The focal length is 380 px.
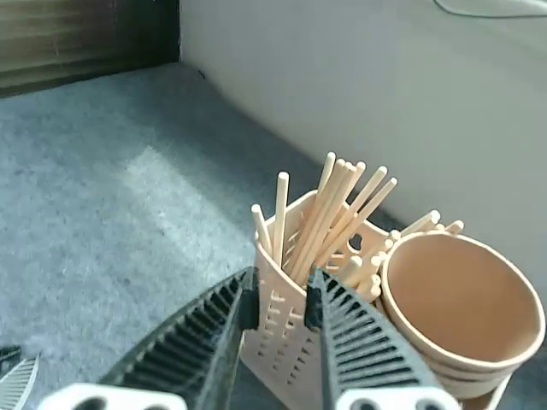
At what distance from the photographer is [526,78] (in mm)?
323

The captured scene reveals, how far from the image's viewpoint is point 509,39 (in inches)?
12.58

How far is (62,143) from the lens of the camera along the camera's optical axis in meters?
0.49

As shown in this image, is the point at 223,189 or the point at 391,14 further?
the point at 223,189

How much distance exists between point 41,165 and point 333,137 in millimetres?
358

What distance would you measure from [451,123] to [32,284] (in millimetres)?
425

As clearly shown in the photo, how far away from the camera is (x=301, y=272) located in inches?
10.00

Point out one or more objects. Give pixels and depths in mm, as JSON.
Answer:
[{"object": "basket", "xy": [275, 331], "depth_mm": 257}]

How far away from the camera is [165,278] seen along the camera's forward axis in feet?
1.23

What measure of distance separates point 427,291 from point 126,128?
0.45 m

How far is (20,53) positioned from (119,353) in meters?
0.46

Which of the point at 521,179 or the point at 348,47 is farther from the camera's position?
the point at 348,47

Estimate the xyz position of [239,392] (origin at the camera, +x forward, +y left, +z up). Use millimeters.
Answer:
(310, 35, -150)

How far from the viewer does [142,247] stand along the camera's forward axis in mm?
394

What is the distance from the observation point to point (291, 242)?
10.26 inches

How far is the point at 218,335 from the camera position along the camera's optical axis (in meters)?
0.10

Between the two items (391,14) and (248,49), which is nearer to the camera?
(391,14)

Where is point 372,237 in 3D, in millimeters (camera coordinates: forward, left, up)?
(252, -58, -21)
